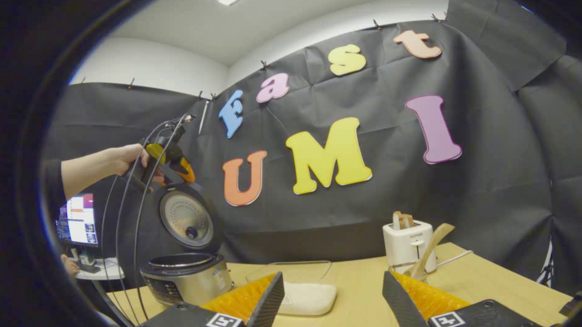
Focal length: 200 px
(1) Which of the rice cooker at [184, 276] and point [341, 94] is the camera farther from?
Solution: point [341, 94]
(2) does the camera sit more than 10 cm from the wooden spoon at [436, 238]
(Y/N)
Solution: Y
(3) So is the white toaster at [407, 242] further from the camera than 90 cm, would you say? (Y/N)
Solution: N
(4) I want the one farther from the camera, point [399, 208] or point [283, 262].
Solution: point [283, 262]
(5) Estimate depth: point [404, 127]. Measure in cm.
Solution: 68.7
